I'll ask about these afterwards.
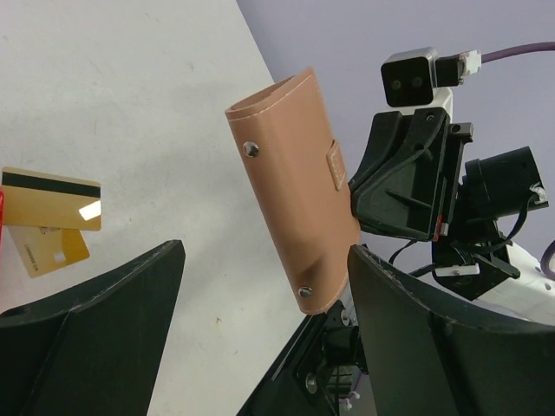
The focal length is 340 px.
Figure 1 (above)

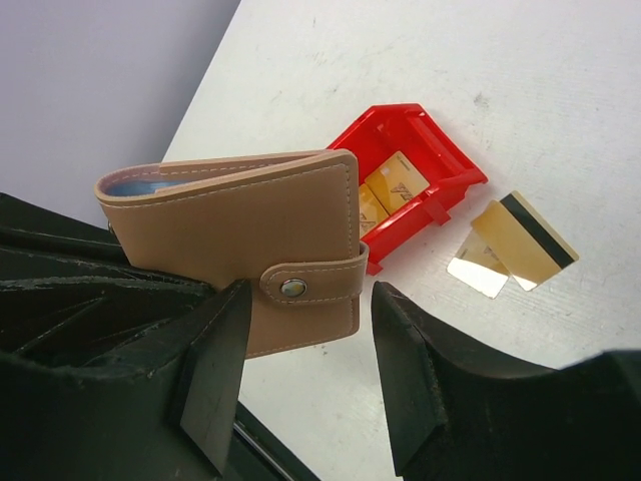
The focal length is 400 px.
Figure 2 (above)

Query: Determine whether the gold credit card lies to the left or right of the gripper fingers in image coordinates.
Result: Right
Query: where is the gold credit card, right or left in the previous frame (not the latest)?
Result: Left
